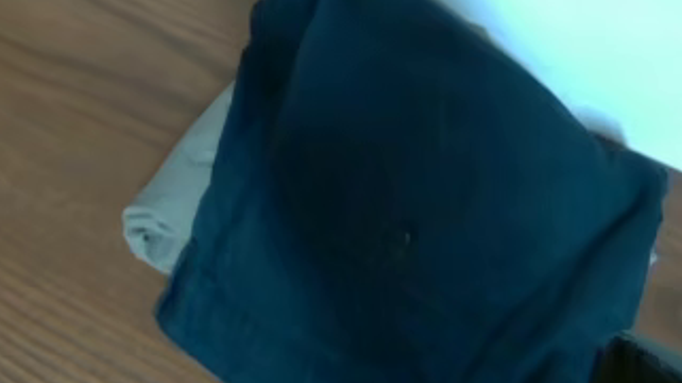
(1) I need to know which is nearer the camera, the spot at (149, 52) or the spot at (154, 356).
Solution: spot at (154, 356)
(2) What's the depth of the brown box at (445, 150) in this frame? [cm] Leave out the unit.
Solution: not found
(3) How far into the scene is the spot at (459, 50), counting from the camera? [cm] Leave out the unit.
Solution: 42.8
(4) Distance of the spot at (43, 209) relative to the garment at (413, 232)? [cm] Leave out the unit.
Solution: 24.1
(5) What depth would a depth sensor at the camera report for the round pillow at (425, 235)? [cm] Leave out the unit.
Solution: not in the image
